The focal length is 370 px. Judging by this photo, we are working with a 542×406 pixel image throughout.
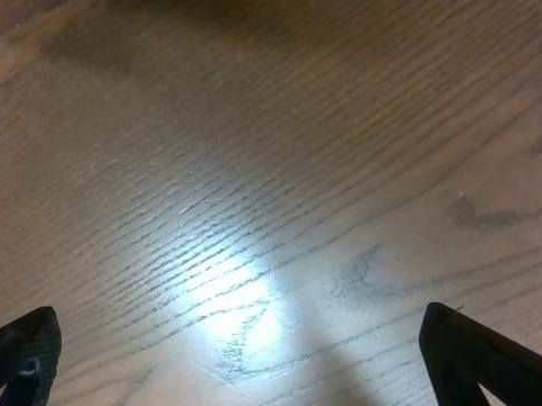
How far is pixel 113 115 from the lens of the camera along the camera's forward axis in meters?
0.177

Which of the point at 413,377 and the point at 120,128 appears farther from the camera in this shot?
the point at 413,377

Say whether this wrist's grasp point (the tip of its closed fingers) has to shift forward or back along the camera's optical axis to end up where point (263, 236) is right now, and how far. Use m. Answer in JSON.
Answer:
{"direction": "forward", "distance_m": 0.114}

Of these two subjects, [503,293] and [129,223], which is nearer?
[129,223]

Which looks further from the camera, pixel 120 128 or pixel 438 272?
pixel 438 272

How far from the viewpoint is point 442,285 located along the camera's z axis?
234 mm

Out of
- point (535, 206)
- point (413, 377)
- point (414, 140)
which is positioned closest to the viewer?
point (414, 140)

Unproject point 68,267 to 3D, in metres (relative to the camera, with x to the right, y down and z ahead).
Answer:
(-0.115, 0.037, 0.198)

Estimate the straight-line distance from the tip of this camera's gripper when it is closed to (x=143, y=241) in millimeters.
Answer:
122

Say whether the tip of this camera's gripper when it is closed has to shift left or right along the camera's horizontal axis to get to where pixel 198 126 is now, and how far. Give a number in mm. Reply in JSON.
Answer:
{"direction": "left", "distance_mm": 28}

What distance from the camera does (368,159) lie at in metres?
0.203

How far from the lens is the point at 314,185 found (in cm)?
20.3

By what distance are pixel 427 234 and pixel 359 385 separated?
0.369 feet

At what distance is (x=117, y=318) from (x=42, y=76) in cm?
14.0

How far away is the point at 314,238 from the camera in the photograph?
0.213 m

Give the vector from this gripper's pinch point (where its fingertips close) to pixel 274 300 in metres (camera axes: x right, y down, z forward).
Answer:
(0.011, 0.024, 0.127)

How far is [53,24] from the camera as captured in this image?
161 millimetres

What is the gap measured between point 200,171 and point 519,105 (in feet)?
0.568

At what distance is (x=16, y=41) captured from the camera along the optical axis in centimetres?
16.1

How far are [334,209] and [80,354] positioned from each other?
0.178 m

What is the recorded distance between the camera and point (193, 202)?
0.196 meters

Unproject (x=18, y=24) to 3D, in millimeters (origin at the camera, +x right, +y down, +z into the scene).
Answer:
(-118, -84, 159)

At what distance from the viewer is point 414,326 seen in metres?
0.241

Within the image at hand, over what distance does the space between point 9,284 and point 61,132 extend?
96mm

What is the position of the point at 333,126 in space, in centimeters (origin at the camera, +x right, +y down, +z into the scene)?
(3.2, -4.0, 19.5)

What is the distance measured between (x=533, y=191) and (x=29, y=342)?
25.3 centimetres

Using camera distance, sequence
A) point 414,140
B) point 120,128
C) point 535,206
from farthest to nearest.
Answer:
point 535,206
point 414,140
point 120,128
